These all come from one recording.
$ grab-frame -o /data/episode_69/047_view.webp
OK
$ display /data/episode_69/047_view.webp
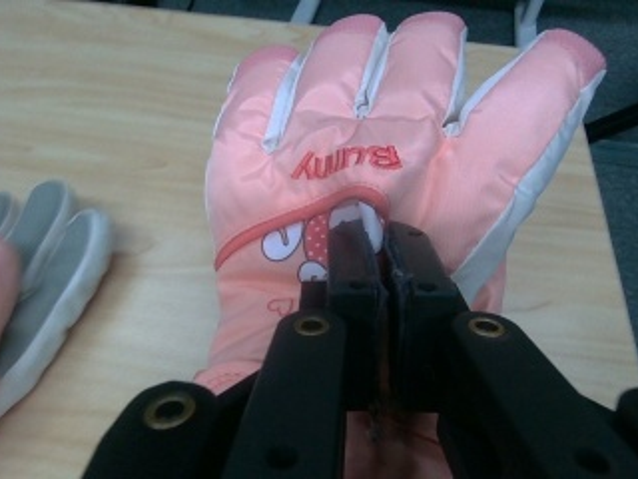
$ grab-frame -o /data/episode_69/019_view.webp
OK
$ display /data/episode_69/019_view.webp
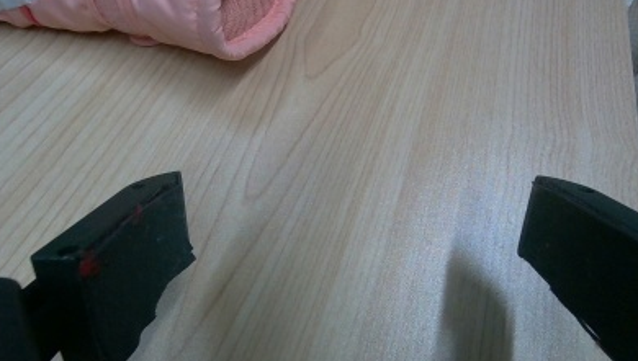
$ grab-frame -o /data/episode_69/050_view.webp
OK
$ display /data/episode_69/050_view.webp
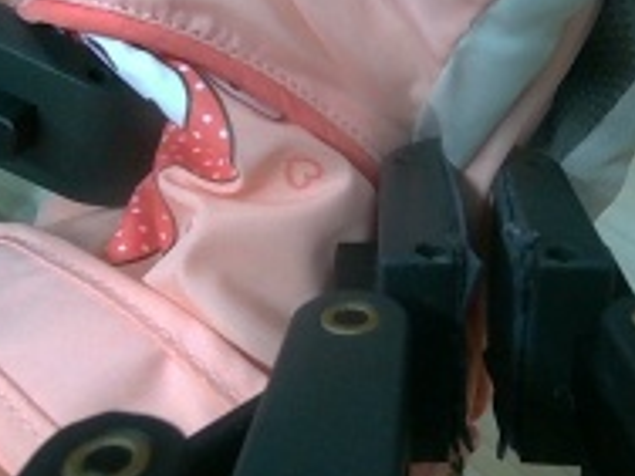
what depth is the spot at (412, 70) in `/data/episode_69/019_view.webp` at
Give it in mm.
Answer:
148mm
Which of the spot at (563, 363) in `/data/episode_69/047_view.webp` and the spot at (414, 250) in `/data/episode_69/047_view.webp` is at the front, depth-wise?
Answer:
the spot at (414, 250) in `/data/episode_69/047_view.webp`
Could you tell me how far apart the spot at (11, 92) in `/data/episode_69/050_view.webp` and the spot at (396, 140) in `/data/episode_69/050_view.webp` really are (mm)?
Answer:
56mm
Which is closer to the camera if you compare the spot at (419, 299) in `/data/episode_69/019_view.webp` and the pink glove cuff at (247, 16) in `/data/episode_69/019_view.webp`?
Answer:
the spot at (419, 299) in `/data/episode_69/019_view.webp`
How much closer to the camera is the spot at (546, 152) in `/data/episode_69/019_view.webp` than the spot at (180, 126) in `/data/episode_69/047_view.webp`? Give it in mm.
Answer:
193mm
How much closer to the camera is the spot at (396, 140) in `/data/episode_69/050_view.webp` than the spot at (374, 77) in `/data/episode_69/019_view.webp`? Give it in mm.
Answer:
43mm
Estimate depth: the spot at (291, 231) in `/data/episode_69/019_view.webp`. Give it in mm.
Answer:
114mm
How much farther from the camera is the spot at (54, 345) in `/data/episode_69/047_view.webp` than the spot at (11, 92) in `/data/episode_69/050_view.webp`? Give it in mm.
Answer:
106mm
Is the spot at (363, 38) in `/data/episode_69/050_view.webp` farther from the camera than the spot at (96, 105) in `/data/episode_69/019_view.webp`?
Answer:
no
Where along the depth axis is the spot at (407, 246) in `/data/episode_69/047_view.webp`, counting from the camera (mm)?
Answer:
93mm
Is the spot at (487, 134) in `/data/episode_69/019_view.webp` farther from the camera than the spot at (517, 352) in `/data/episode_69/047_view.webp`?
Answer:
yes
